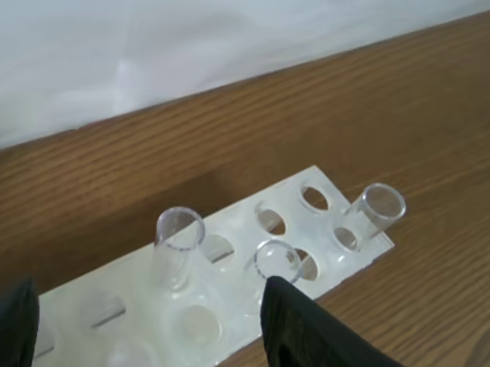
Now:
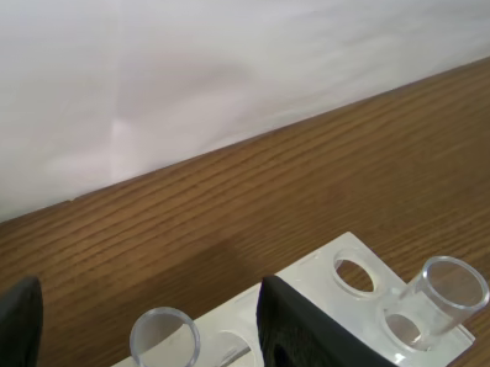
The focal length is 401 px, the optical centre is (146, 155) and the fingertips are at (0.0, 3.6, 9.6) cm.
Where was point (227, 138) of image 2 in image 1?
[218, 81]
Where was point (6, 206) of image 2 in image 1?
[17, 132]
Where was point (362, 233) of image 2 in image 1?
[325, 170]
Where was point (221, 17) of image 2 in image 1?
out of view
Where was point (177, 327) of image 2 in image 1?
[191, 221]
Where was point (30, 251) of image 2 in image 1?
[41, 171]
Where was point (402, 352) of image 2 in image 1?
[343, 253]
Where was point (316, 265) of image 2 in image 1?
[287, 189]
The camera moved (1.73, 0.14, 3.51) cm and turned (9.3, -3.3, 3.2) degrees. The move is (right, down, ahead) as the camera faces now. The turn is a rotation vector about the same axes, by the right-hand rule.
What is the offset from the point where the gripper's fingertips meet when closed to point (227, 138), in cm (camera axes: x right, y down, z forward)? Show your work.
Same point in image 1: (218, 81)
Lens distortion: small
With the camera's turn undone = (218, 81) rotated by (-9.3, 3.3, -3.2) degrees = (238, 142)
Disparity in x = 238 − 227 = 11 px
Pixels from centre = 238 − 146 = 92 px
Depth = (focal length × move right − pixels from centre × move ahead) ÷ disparity = (401 × 1.73 − 92 × 3.51) ÷ 11 = (693.73 − 322.92) ÷ 11 = 370.81 ÷ 11 = 33.7 cm
Right of the camera = (x − centre x) × depth ÷ focal length = (227 − 146) × 33.7 ÷ 401 = 6.8 cm
Down from the camera = (y − centre y) × depth ÷ focal length = (138 − 155) × 33.7 ÷ 401 = -1.4 cm
Offset = (right, down, depth) − fingertips = (6.8, -1.4, 33.7) − (0.0, 3.6, 9.6) = (6.8, -5.0, 24.1) cm
Is that point where the fingertips would close? no
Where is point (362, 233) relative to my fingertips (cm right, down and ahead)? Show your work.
Same point in image 1: (325, 170)
Lens distortion: small
With the camera's turn undone = (325, 170) rotated by (-9.3, 3.3, -3.2) degrees = (359, 226)
Disparity in y = 226 − 233 = -7 px, too small to triangulate
Depth ≈ 28.0 cm
Right of the camera = (x − centre x) × depth ÷ focal length = (362 − 146) × 28.0 ÷ 401 = 15.1 cm
Down from the camera = (y − centre y) × depth ÷ focal length = (233 − 155) × 28.0 ÷ 401 = 5.4 cm
Offset = (right, down, depth) − fingertips = (15.1, 5.4, 28.0) − (0.0, 3.6, 9.6) = (15.1, 1.8, 18.4) cm
Is that point where the fingertips would close? no
